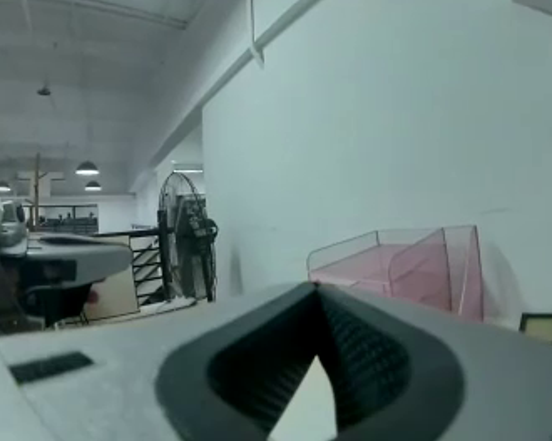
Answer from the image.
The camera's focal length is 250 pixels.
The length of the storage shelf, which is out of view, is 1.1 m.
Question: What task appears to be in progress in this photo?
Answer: The gripper appears to be positioned over a pale work surface, although the specific task is not clear.

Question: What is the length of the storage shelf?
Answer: The length of the storage shelf is 1.1 m.

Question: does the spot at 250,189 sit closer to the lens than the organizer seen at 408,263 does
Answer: No

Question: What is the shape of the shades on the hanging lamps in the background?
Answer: Dome-shaped

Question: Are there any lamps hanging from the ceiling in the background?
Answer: Yes, there are lamps hanging in the background.

